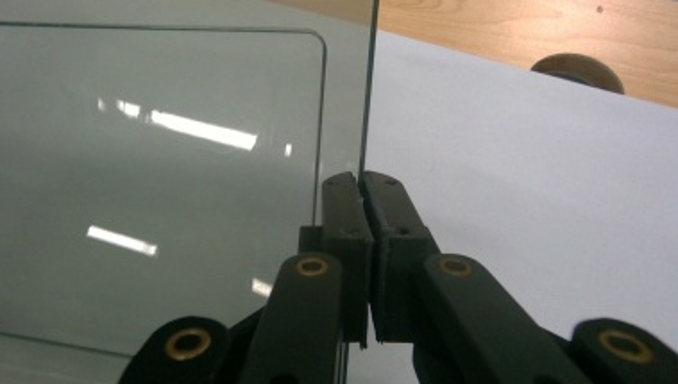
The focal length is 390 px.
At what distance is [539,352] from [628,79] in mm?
231

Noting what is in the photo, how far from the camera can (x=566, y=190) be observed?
176 mm

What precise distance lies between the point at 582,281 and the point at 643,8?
18.7 centimetres

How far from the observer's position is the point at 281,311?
60mm

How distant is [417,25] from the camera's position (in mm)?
247

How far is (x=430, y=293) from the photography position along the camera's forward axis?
6.9cm

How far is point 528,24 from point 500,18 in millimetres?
17

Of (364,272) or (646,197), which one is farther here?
(646,197)

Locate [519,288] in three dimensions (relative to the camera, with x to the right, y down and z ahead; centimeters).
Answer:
(7.3, 3.9, 16.1)

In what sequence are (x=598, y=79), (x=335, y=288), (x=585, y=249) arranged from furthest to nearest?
(x=598, y=79), (x=585, y=249), (x=335, y=288)

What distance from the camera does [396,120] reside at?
0.646 feet

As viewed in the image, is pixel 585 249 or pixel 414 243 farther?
pixel 585 249

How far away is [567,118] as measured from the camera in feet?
0.62

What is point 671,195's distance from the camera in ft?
0.56

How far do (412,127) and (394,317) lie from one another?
131mm

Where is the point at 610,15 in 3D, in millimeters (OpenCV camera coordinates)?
(164, -107, 239)

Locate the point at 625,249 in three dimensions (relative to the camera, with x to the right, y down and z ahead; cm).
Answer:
(11.8, 2.4, 16.4)

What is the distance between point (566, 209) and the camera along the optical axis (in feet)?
0.57

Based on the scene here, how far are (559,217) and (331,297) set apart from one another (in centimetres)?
14.4

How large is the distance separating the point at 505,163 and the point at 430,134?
3.7cm

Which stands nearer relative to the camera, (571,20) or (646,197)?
(646,197)

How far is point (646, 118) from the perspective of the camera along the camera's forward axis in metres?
0.19

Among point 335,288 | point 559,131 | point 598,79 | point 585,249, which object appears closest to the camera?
point 335,288
